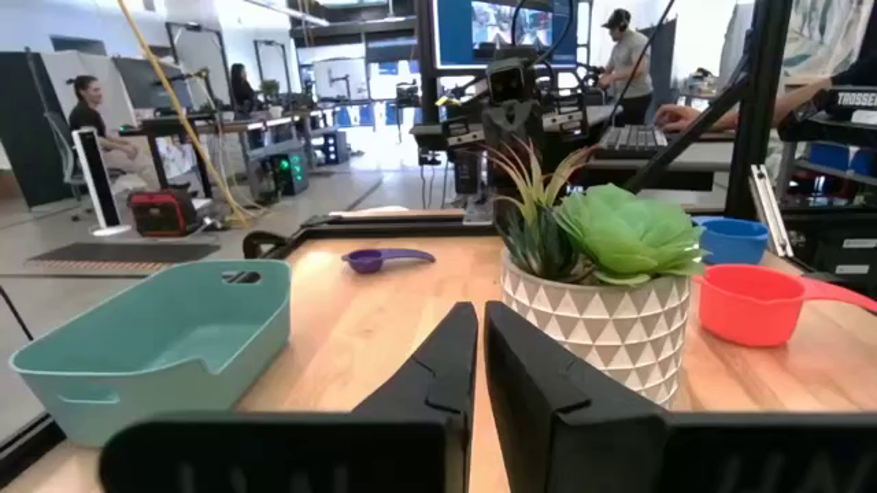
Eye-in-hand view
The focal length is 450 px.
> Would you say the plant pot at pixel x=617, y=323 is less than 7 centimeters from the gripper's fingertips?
no
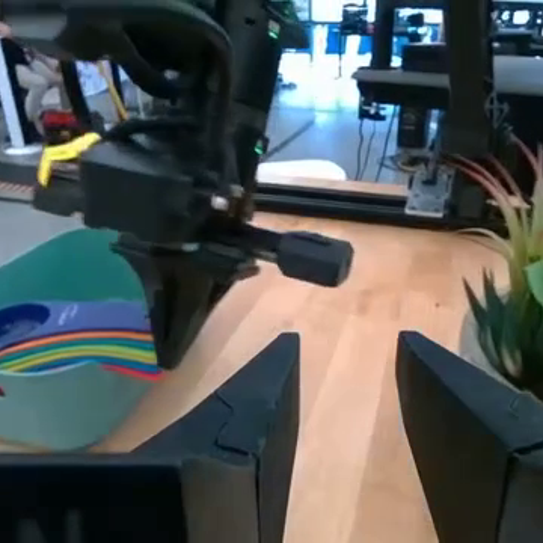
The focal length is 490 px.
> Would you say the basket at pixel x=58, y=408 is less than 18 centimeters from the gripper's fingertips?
no
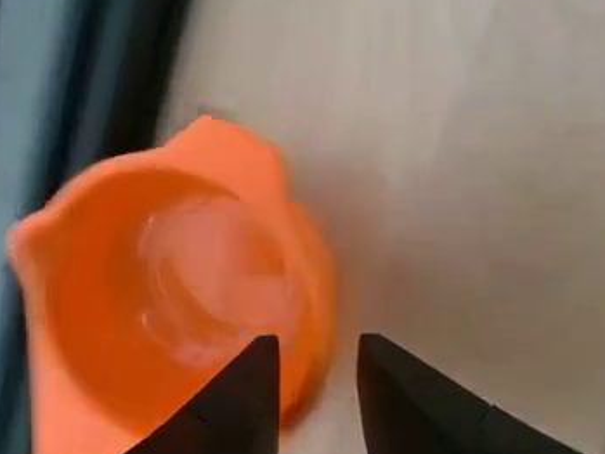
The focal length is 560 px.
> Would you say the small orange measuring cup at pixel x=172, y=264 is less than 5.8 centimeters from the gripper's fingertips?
yes
